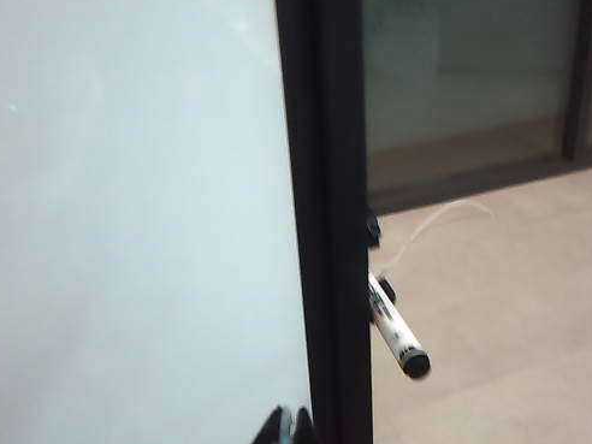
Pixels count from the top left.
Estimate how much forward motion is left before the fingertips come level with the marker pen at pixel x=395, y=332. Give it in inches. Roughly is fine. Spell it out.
Six inches
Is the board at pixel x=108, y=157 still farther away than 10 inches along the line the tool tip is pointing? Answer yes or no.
No
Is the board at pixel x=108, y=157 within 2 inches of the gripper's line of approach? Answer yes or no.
No
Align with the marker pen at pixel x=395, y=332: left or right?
Right
